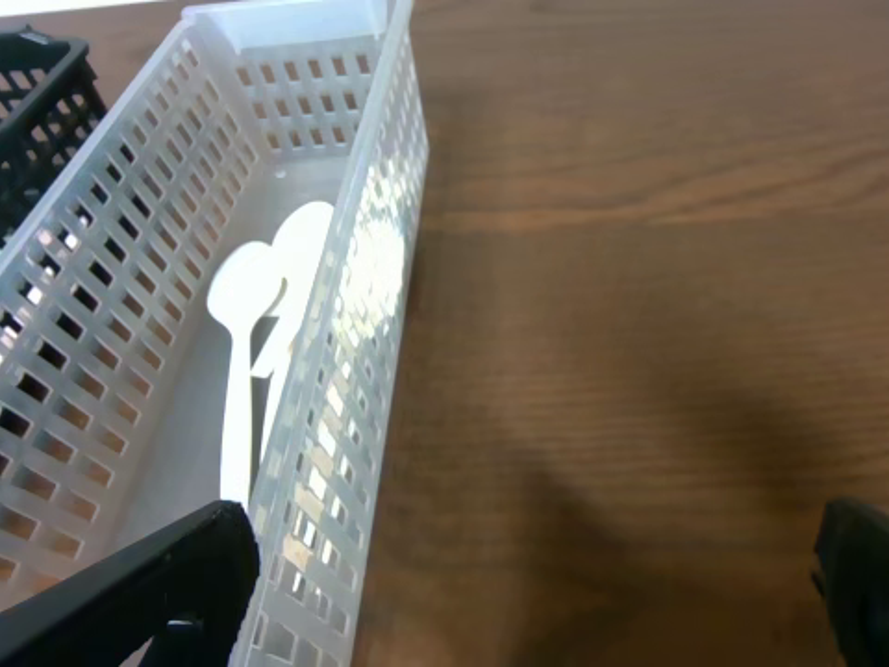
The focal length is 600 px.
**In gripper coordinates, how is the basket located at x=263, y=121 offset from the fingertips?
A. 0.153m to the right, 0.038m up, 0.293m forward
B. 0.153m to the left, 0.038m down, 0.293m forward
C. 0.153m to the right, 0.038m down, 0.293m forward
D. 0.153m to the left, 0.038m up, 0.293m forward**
D

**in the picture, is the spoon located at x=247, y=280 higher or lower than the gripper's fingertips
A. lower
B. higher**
B

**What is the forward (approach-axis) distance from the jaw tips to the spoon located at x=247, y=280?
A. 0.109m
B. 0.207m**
B

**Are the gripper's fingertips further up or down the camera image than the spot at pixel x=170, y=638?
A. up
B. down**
A

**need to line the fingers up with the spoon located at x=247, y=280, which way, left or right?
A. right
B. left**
B

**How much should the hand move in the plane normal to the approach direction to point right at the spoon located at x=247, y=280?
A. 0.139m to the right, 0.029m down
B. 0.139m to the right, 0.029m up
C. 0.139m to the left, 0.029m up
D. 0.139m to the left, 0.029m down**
D

